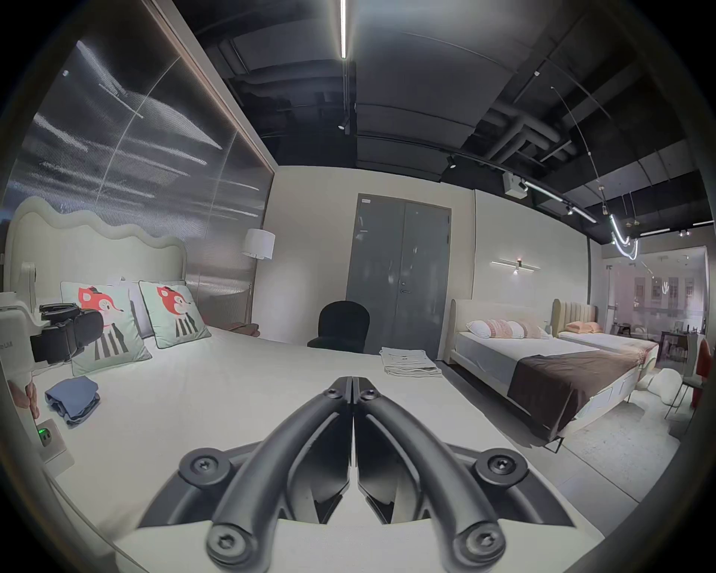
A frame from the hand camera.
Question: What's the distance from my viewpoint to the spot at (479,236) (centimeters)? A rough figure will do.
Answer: 291 centimeters

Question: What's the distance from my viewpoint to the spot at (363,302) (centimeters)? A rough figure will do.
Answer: 290 centimeters

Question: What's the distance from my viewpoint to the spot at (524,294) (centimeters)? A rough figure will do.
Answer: 290 centimeters

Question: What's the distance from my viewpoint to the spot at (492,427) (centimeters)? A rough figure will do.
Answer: 52 centimeters

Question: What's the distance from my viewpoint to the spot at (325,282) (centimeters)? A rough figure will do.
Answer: 287 centimeters

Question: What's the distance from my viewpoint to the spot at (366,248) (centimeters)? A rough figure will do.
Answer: 291 centimeters

